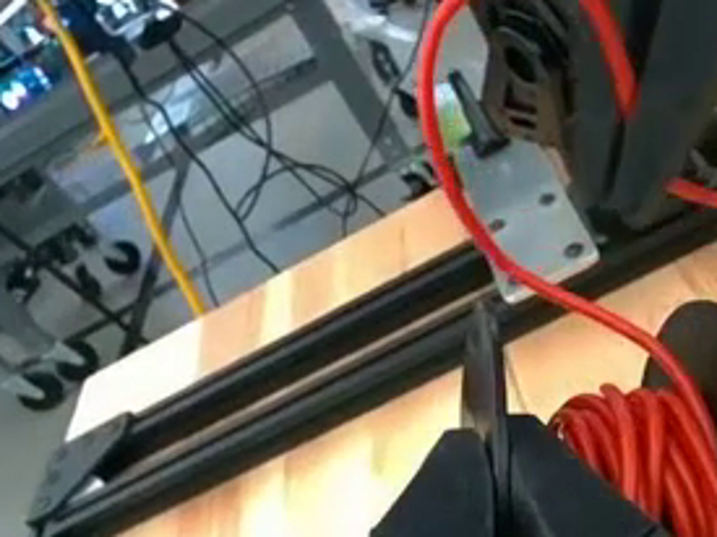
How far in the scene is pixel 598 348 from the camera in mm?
376

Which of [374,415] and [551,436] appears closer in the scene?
[551,436]

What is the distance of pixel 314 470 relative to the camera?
420mm

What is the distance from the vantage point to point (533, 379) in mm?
385

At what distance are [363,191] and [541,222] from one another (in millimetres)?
1812

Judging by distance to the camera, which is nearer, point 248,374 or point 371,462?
point 371,462

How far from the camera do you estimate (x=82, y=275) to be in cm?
274.4

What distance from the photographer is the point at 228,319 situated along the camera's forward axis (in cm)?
58.8

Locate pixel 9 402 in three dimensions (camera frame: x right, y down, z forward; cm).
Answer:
(-103.1, 40.1, 255.5)

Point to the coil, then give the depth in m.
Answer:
(663,473), 0.106 m

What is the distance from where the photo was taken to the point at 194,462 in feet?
1.47

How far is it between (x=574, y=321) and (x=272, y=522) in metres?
0.17

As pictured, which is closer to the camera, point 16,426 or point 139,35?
point 139,35

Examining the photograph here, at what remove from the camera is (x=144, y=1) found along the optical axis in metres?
0.75

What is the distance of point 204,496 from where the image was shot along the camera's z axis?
451 mm

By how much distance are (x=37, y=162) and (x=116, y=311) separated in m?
0.65

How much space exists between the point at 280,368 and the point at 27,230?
6.464ft

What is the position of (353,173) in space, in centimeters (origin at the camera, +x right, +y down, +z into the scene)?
(-1.0, -25.8, 234.5)
